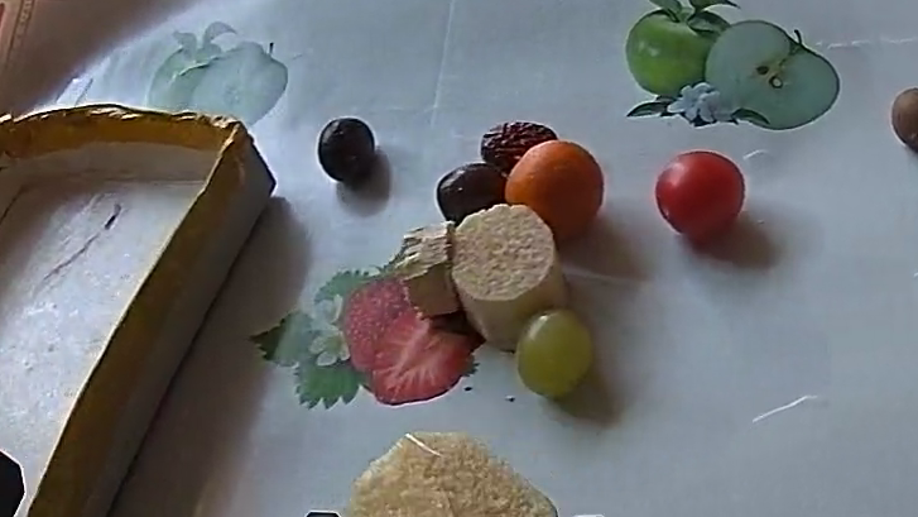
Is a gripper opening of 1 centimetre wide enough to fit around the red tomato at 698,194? no
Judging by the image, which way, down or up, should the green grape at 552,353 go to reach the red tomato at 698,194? up
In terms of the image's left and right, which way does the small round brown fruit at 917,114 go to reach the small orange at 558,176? left
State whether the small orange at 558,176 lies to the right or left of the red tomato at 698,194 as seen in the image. left
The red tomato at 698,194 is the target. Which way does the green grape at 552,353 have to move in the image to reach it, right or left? right
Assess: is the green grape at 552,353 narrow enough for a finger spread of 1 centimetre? no
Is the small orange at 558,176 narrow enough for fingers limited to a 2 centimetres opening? no
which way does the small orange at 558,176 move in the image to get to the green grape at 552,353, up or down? down
